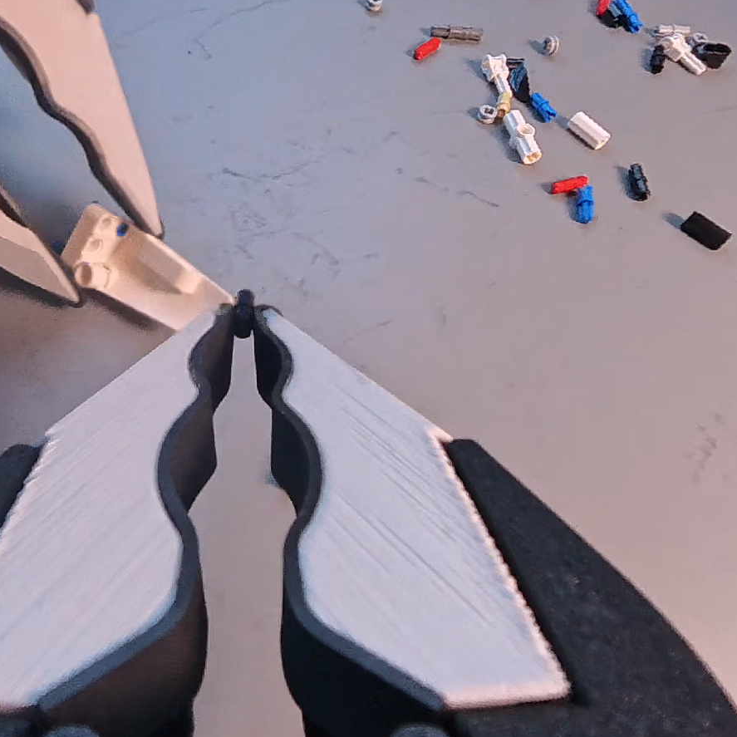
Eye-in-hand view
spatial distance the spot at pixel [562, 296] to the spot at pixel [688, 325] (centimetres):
4.5
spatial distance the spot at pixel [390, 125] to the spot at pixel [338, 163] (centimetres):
3.4
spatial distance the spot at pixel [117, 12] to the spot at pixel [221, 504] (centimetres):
22.9
